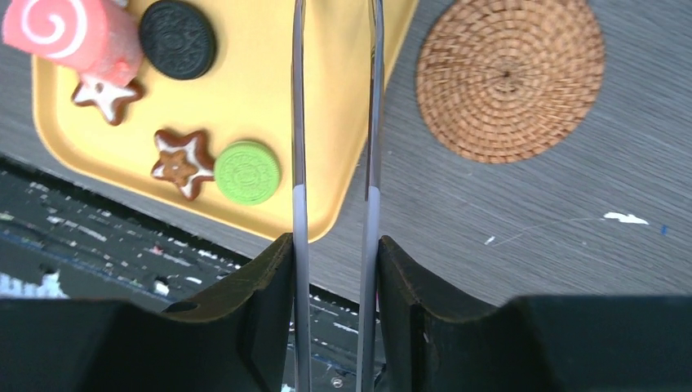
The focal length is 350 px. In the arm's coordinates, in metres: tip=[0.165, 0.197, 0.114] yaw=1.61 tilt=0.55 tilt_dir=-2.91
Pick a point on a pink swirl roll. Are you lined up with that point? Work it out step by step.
Pink swirl roll: at (77, 33)
Spot straight below the gripper: (354, 176)
Error right in the picture ~ -0.147 m
Error up in the picture ~ 0.089 m
Picture right, in the arm's axes = (cos(yaw), sin(yaw)) = (cos(1.61), sin(1.61)) = (-0.039, 0.999)
Picture up, in the arm's axes = (-sin(yaw), cos(yaw)) = (-0.999, -0.039)
Move = error right * picture right + error up * picture up = -0.147 * (-0.039, 0.999) + 0.089 * (-0.999, -0.039) = (-0.083, -0.150) m
Target = tip + move = (0.165, 0.197) + (-0.083, -0.150) = (0.082, 0.047) m
Length of the move = sqrt((-0.083)**2 + (-0.150)**2) = 0.171 m
Lined up (within 0.02 m)? 0.171 >= 0.02, so no
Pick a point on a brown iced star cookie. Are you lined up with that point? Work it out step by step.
Brown iced star cookie: at (184, 167)
Spot straight below the gripper: (354, 176)
Error right in the picture ~ -0.114 m
Error up in the picture ~ 0.008 m
Picture right, in the arm's axes = (cos(yaw), sin(yaw)) = (cos(1.61), sin(1.61)) = (-0.039, 0.999)
Picture up, in the arm's axes = (-sin(yaw), cos(yaw)) = (-0.999, -0.039)
Move = error right * picture right + error up * picture up = -0.114 * (-0.039, 0.999) + 0.008 * (-0.999, -0.039) = (-0.004, -0.114) m
Target = tip + move = (0.165, 0.197) + (-0.004, -0.114) = (0.161, 0.083) m
Length of the move = sqrt((-0.004)**2 + (-0.114)**2) = 0.114 m
Lined up (within 0.02 m)? 0.114 >= 0.02, so no
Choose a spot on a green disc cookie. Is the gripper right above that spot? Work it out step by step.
Green disc cookie: at (246, 167)
Spot straight below the gripper: (354, 176)
Error right in the picture ~ -0.073 m
Error up in the picture ~ 0.008 m
Picture right, in the arm's axes = (cos(yaw), sin(yaw)) = (cos(1.61), sin(1.61)) = (-0.039, 0.999)
Picture up, in the arm's axes = (-sin(yaw), cos(yaw)) = (-0.999, -0.039)
Move = error right * picture right + error up * picture up = -0.073 * (-0.039, 0.999) + 0.008 * (-0.999, -0.039) = (-0.005, -0.073) m
Target = tip + move = (0.165, 0.197) + (-0.005, -0.073) = (0.160, 0.124) m
Length of the move = sqrt((-0.005)**2 + (-0.073)**2) = 0.073 m
Lined up (within 0.02 m)? 0.073 >= 0.02, so no
